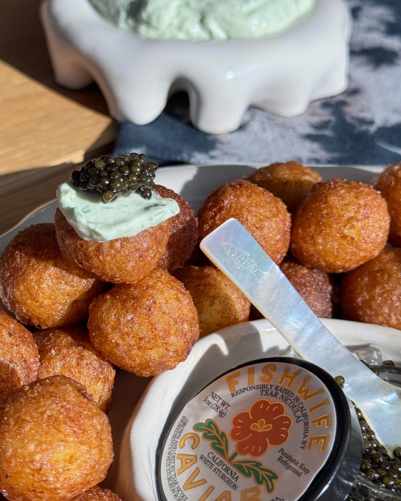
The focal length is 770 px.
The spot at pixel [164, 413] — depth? About 26.0 cm from the camera.
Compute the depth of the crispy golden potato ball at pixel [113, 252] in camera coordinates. Its depth is about 23.8 cm.
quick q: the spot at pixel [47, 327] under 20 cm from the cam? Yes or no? no
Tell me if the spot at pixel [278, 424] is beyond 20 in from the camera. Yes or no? no
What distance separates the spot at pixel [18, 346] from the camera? The depth is 24.5 cm.
